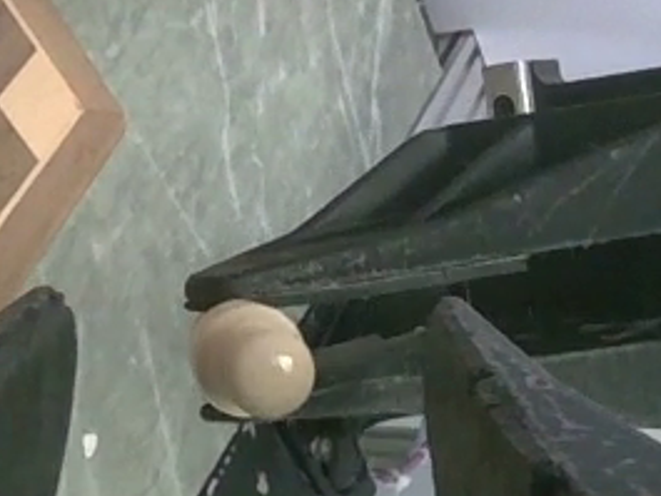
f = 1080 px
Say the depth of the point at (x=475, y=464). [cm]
10.5
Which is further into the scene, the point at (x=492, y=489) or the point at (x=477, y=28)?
point at (x=477, y=28)
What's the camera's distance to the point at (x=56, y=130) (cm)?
41.2
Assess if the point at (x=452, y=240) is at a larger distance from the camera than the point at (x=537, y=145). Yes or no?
no
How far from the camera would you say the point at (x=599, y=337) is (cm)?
18.7
